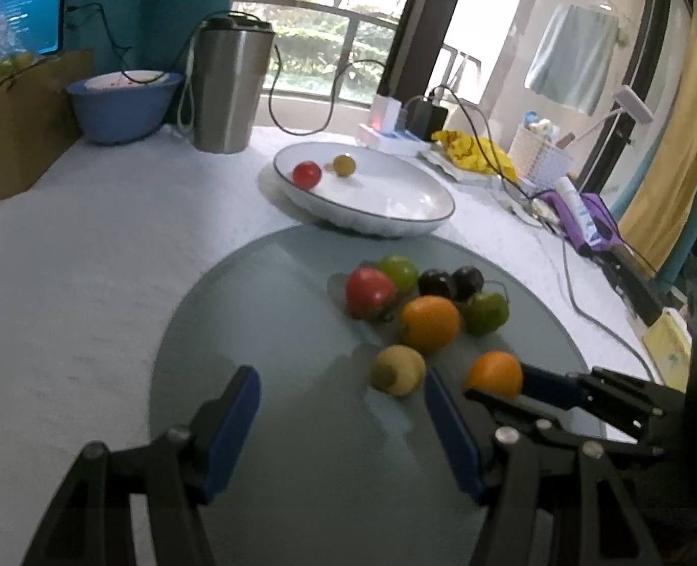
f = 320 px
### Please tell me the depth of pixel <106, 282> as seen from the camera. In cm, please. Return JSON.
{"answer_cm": 15.5}

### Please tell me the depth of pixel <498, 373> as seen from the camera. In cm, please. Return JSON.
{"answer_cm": 14.8}

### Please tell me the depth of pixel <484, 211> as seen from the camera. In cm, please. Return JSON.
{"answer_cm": 38.6}

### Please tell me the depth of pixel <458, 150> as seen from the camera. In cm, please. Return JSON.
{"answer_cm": 43.0}

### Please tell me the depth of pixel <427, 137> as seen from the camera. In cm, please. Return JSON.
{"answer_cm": 46.9}

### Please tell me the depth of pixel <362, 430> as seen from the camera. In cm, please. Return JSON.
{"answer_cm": 13.8}

